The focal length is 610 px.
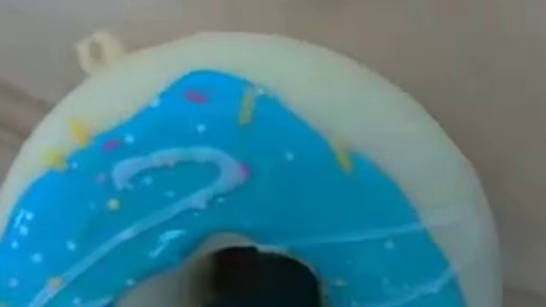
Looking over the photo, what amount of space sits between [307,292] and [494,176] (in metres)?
0.039

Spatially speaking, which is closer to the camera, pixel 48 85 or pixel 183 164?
pixel 183 164

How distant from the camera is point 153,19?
0.103 meters

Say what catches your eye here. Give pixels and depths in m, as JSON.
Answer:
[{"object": "blue donut", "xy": [285, 179], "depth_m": 0.075}]

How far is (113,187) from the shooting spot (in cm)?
7.8

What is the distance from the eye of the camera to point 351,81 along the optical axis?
79 mm

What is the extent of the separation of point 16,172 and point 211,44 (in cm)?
3.0

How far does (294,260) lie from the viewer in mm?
83

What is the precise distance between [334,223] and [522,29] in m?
0.045

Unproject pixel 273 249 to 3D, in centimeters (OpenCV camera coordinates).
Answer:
(0.0, 1.2, 7.9)

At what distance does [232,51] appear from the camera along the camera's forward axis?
0.259 ft

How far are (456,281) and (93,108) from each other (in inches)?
1.99

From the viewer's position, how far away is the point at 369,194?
7.4 centimetres

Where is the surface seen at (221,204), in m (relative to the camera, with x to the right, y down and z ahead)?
(-0.006, 0.006, 0.076)

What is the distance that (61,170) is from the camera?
8.1 cm

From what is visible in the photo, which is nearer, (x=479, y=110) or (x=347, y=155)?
(x=347, y=155)

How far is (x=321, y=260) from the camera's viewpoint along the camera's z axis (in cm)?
7.8
